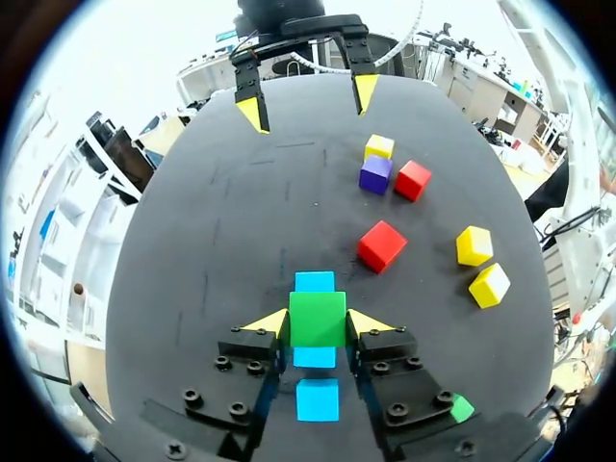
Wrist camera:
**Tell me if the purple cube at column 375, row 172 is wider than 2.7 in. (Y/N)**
N

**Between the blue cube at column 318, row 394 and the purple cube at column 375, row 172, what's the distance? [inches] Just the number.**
8

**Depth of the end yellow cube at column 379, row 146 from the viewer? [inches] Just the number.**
9

